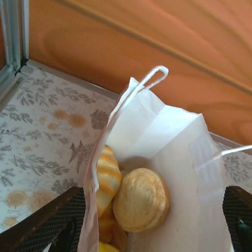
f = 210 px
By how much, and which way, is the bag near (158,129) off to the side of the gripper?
right by 0.3 inches
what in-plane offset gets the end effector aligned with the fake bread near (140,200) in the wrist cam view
left by 0.7 inches, down by 6.1 inches
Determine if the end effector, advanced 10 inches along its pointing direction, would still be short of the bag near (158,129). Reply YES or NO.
NO
